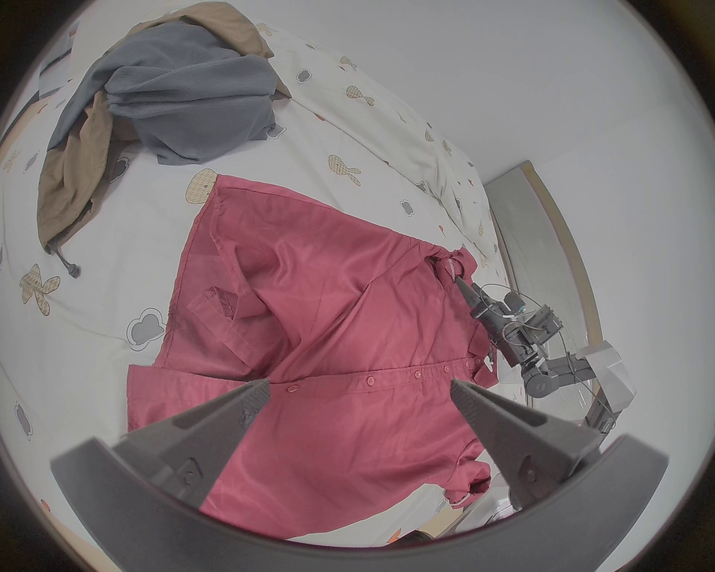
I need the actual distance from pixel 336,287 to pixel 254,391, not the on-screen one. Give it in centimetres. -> 16.4 centimetres
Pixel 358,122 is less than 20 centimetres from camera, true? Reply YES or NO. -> NO
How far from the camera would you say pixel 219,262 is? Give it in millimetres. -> 177 millimetres
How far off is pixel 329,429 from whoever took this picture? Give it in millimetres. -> 186 millimetres
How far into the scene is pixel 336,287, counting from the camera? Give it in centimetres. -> 23.2 centimetres
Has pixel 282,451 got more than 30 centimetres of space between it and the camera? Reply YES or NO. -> NO
